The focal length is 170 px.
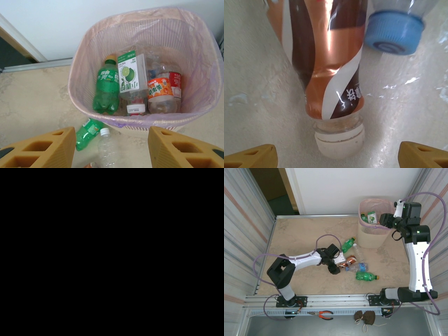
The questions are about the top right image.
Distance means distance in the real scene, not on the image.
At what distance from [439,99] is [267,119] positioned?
0.134 meters

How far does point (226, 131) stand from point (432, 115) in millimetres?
160

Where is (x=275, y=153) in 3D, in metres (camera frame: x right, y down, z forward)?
(-0.034, 0.040, 0.092)

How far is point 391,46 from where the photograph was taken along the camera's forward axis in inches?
3.86

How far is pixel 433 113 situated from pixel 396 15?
0.276ft

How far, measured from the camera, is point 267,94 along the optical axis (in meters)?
0.123

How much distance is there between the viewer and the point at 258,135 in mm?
124

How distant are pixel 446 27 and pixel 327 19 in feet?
0.343

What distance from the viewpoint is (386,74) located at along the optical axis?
127mm

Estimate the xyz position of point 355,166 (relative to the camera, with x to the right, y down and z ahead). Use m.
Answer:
(0.016, 0.065, 0.128)

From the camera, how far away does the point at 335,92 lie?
8.6 cm

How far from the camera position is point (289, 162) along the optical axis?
0.125 metres

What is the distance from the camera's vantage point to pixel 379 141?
12.8cm

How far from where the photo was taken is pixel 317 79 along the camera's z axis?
84 mm

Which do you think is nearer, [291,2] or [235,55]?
[291,2]

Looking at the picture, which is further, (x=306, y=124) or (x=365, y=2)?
(x=306, y=124)

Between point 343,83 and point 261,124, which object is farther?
point 261,124

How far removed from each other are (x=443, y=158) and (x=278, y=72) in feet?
0.366

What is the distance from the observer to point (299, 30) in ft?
0.251

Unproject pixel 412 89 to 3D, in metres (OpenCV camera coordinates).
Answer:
(0.059, 0.005, 0.128)

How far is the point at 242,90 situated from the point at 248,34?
0.042 metres
